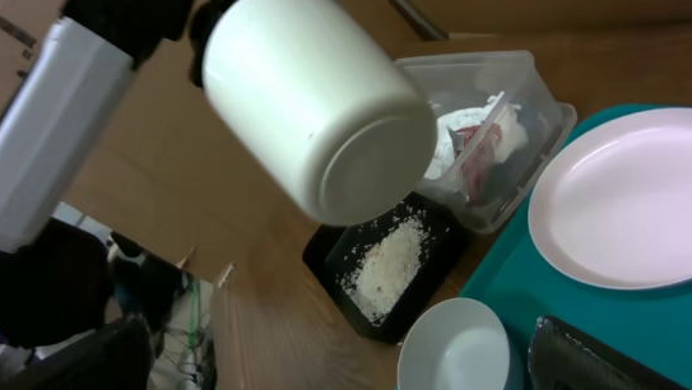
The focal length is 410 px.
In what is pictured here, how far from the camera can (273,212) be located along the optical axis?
1.034 metres

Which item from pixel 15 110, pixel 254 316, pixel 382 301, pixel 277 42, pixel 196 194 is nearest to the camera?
pixel 277 42

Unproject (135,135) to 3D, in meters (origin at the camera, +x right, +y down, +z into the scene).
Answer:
(-0.460, -0.129, 0.888)

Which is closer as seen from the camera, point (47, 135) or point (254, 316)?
point (47, 135)

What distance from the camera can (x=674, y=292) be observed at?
31.7cm

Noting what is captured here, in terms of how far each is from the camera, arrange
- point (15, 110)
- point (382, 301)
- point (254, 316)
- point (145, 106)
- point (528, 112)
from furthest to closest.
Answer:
1. point (145, 106)
2. point (254, 316)
3. point (382, 301)
4. point (528, 112)
5. point (15, 110)

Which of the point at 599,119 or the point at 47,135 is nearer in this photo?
the point at 47,135

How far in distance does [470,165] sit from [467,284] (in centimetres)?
12.9

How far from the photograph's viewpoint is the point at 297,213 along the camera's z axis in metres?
0.923

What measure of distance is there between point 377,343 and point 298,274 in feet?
0.906

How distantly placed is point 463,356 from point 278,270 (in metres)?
0.491

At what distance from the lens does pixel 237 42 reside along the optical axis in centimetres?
15.3

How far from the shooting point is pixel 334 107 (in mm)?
129

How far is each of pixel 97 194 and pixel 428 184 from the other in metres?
0.783

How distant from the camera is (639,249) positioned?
35.0cm

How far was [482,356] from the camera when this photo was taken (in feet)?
1.320

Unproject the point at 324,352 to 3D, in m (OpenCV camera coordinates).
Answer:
(-0.031, 0.223, 0.590)

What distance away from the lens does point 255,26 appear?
15.3 centimetres

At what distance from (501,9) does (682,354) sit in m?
0.535

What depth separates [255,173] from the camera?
0.998 m

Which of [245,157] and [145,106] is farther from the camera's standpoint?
[245,157]

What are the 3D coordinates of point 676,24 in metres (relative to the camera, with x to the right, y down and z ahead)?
(0.364, -0.188, 0.453)

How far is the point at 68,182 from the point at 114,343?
0.290 m
